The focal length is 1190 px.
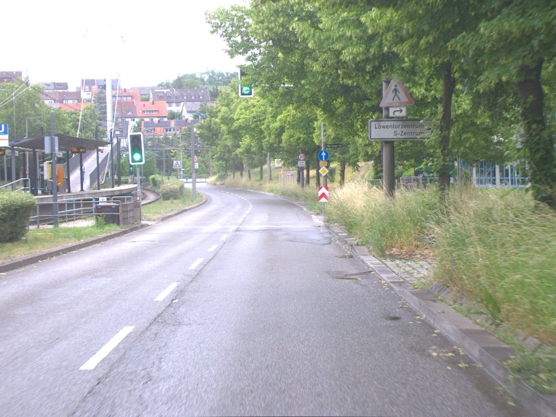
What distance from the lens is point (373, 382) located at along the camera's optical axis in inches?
369

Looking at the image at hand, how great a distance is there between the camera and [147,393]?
8.88m

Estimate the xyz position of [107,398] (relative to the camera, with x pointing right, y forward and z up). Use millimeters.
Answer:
(-1236, 8670, -1369)

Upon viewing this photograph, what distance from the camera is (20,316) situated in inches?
558

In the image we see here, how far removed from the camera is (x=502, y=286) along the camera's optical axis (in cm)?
1152

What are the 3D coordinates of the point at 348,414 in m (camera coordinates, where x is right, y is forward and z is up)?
(0.47, 7.95, -1.36)

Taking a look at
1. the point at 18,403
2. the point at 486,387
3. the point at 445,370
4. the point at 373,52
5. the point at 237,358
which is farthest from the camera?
the point at 373,52

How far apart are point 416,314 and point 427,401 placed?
5.80 m

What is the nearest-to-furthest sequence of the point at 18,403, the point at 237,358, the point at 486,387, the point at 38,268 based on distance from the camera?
the point at 18,403, the point at 486,387, the point at 237,358, the point at 38,268

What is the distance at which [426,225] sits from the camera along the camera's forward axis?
996 inches

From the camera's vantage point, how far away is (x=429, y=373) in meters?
9.87

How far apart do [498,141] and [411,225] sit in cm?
1184

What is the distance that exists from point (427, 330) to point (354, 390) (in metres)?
3.87

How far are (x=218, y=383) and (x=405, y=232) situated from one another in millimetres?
16161

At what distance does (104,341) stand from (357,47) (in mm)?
13706

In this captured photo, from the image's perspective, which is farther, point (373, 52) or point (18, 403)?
point (373, 52)

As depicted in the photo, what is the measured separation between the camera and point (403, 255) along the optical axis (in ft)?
78.4

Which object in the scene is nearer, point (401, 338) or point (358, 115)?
point (401, 338)

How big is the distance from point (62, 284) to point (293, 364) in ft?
30.2

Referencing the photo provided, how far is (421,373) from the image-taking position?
977 cm

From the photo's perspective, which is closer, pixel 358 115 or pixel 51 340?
pixel 51 340

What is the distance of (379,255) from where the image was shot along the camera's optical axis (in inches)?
968

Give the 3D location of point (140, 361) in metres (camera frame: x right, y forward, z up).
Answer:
(-1.20, 10.39, -1.33)
